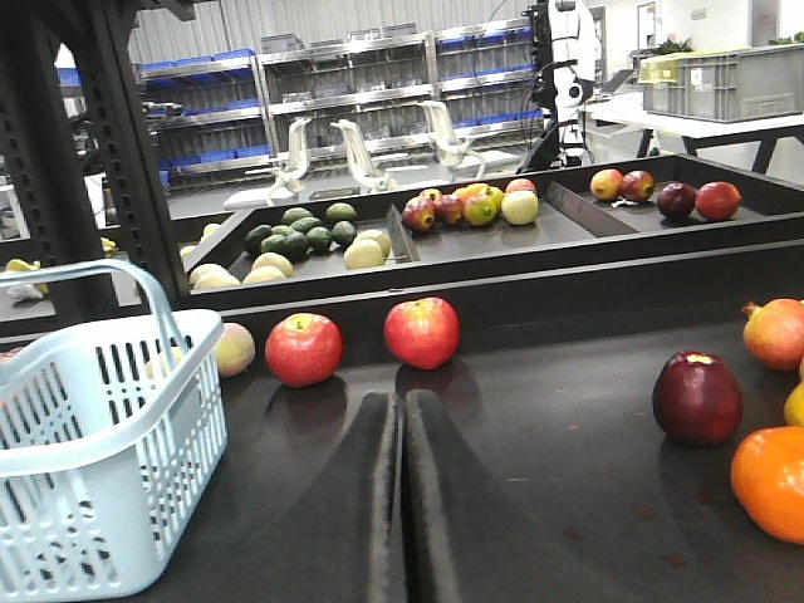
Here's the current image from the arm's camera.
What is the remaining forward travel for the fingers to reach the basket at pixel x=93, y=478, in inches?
10.5 inches
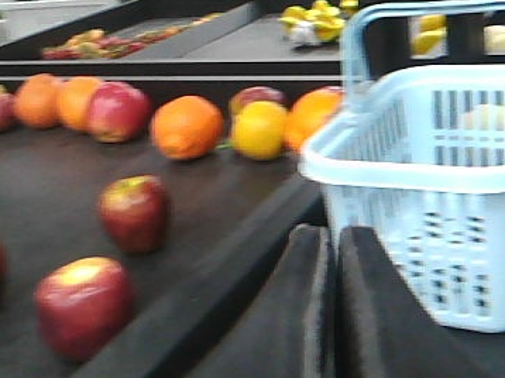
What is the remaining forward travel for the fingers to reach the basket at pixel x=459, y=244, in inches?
13.8 inches
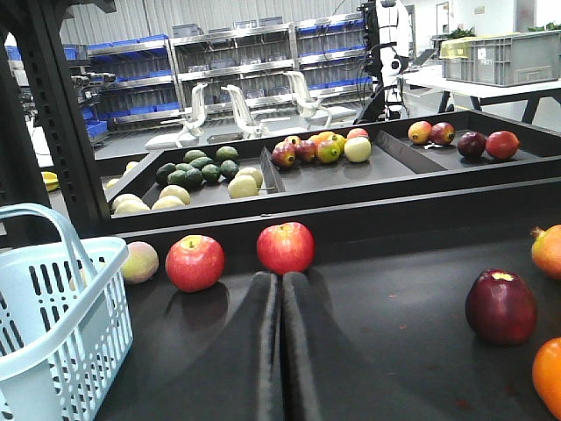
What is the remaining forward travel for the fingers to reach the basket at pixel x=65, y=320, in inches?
9.5 inches
